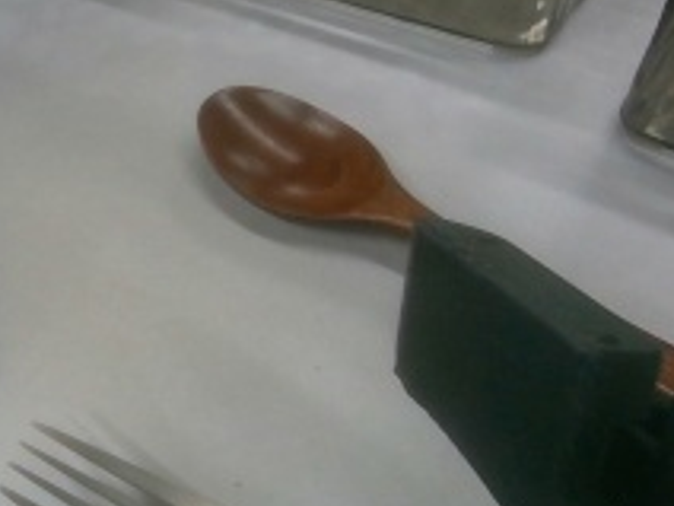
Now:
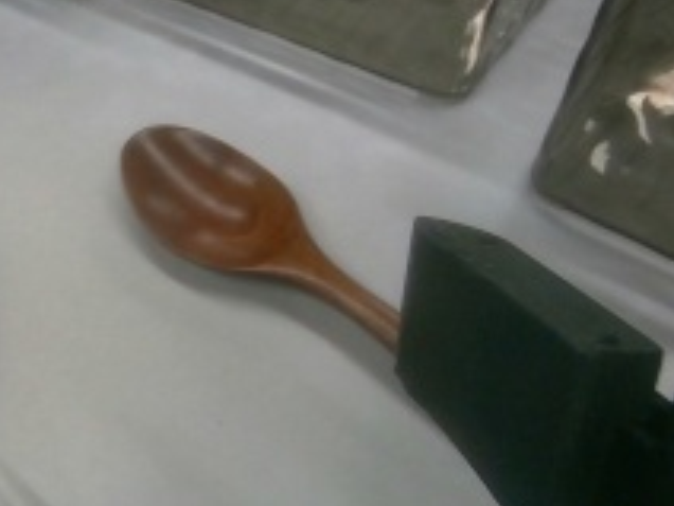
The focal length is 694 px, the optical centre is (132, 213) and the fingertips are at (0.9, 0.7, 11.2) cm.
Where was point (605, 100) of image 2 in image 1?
out of view
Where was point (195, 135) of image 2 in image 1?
[273, 94]
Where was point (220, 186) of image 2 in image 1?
[302, 140]
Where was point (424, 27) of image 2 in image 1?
out of view
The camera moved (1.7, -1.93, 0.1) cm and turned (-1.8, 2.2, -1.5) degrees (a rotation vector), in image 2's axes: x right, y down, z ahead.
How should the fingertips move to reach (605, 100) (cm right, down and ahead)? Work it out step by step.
In image 1: out of view, so can't triangulate
Depth by eye: about 16.7 cm
Right of the camera = (x - centre x) * depth / focal length = (605 - 132) * 16.7 / 694 = 11.4 cm
Down from the camera = (y - centre y) * depth / focal length = (100 - 213) * 16.7 / 694 = -2.7 cm
Offset = (right, down, depth) - fingertips = (11.4, -2.7, 16.7) - (0.9, 0.7, 11.2) = (10.5, -3.4, 5.5) cm
Between the fingers? no
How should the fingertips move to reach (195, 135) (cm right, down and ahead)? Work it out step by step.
In image 1: (273, 94)
Lens distortion: small
Without the rotation = (273, 94) rotated by (1.8, -2.2, 1.5) degrees = (250, 76)
Disparity in y = 76 - 135 = -59 px
Pixels from centre = 76 - 213 = -137 px
Depth = (focal length * move down - pixels from centre * move ahead) / disparity = (694 * (-1.93) - (-137) * 0.1) / (-59) = (-1339.42 - (-13.7)) / (-59) = -1325.72 / (-59) = 22.5 cm
Right of the camera = (x - centre x) * depth / focal length = (195 - 132) * 22.5 / 694 = 2.0 cm
Down from the camera = (y - centre y) * depth / focal length = (135 - 213) * 22.5 / 694 = -2.5 cm
Offset = (right, down, depth) - fingertips = (2.0, -2.5, 22.5) - (0.9, 0.7, 11.2) = (1.1, -3.2, 11.3) cm
Between the fingers? no
